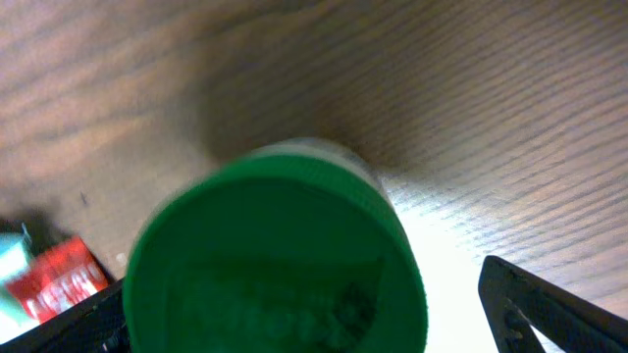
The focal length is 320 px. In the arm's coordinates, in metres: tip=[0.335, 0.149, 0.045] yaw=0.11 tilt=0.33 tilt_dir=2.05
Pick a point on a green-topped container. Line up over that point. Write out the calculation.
Green-topped container: pixel (223, 288)
Where the gripper would land: (326, 235)
Offset right in the picture ≈ -0.018 m
Offset up in the picture ≈ 0.011 m, ignoring height (the point only appears below the landing spot because of the viewpoint)
Picture right, in the arm's axes = (cos(yaw), sin(yaw)) = (cos(0.11), sin(0.11)) = (0.994, 0.110)
Picture up, in the arm's axes = (-sin(yaw), cos(yaw)) = (-0.110, 0.994)
Move = offset right * picture right + offset up * picture up = -0.018 * (0.994, 0.110) + 0.011 * (-0.110, 0.994) = (-0.019, 0.009) m
Target = tip + move = (0.335, 0.149) + (-0.019, 0.009) = (0.316, 0.158) m
Distance to move = sqrt((-0.019)^2 + 0.009^2) = 0.021 m
Lined up before moving (within 0.02 m)? 0.021 >= 0.02, so no
